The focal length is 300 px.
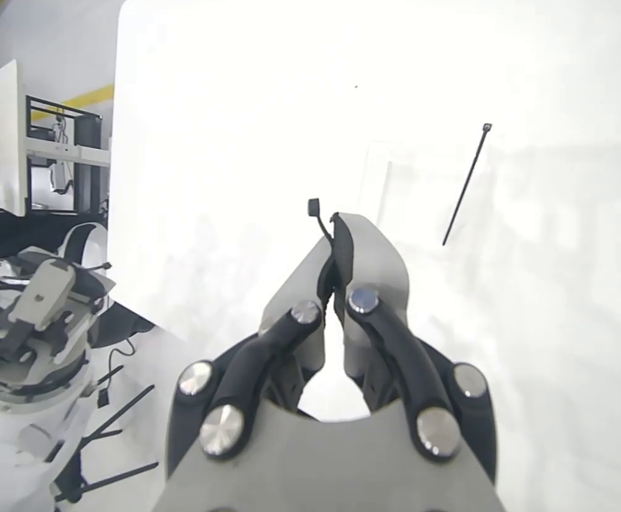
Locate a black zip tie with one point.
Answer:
(318, 216)

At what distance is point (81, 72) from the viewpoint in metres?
2.15

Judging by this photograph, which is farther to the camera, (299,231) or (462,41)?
(299,231)

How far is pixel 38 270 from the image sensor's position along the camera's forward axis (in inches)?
8.68

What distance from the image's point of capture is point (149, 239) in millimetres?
531

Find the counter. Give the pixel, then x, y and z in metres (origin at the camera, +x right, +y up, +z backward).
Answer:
(498,49), at (0.145, 0.159, -0.190)

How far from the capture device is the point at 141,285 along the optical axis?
558mm

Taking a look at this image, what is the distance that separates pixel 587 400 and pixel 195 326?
1.511ft

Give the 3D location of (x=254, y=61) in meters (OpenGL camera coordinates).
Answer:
(-0.067, 0.247, -0.346)

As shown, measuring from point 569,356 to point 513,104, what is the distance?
0.19 meters

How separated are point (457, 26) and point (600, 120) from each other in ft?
0.42

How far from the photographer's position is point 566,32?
165 millimetres

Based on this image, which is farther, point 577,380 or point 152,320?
point 152,320

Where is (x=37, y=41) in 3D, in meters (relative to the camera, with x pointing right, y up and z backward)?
(-2.401, 1.920, -2.614)

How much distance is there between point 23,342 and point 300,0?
404mm

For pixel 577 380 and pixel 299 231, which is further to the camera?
pixel 299 231

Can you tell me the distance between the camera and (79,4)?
2.07m

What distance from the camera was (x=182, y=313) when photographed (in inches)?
18.92

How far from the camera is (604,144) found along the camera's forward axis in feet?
0.53
